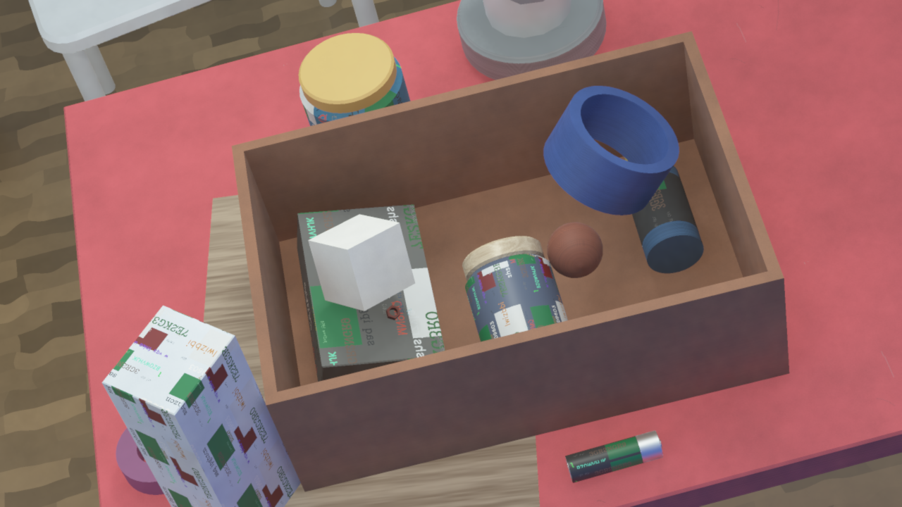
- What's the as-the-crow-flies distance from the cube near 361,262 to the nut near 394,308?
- 0.06 meters
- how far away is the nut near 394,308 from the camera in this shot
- 1.45 meters
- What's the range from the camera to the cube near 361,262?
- 1.40 meters
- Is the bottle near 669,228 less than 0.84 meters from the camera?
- No
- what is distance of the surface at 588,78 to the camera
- 1.50 meters
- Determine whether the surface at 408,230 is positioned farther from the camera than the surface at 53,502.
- No
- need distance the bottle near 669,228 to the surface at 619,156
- 0.13 meters
